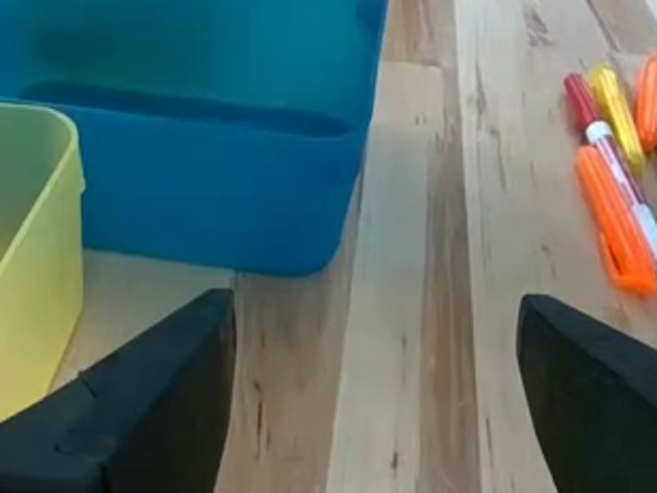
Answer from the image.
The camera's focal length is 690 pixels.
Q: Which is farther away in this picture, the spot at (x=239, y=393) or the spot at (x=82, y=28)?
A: The spot at (x=82, y=28)
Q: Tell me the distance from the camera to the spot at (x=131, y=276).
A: 0.26 meters
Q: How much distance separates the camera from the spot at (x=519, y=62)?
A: 0.39 meters
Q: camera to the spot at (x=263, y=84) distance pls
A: 0.34 meters
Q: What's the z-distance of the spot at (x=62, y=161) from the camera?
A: 0.20 meters
